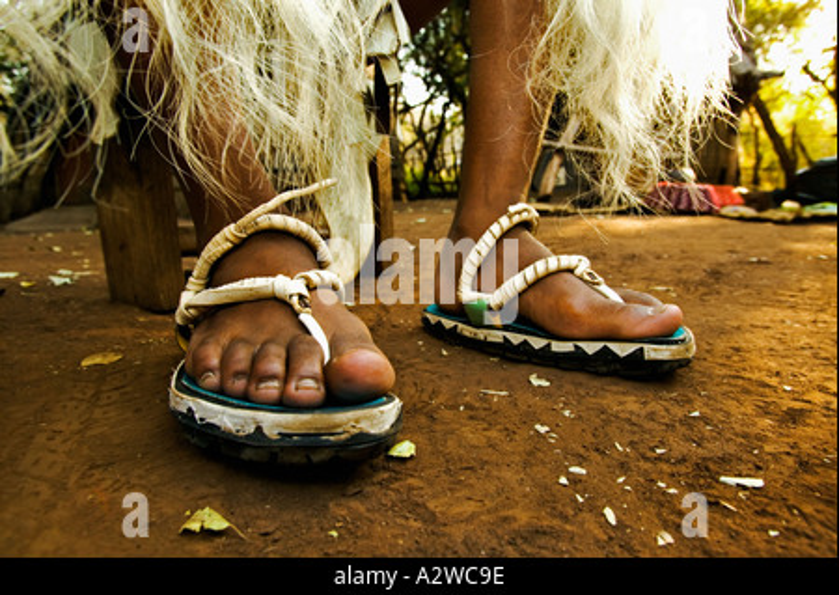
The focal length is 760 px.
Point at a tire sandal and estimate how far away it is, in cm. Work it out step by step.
Location: (275, 420)
Edges: (233, 226), (304, 461)
Apparent span = √((304 − 233)² + (461 − 226)²) = 245 px
Physical span ≈ 11.5 cm
Depth = focal length × physical span ÷ apparent span = 760 × 11.5 ÷ 245 = 35.7 cm
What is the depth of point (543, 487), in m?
0.358
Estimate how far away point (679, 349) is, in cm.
45.7
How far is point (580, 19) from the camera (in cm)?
48.6
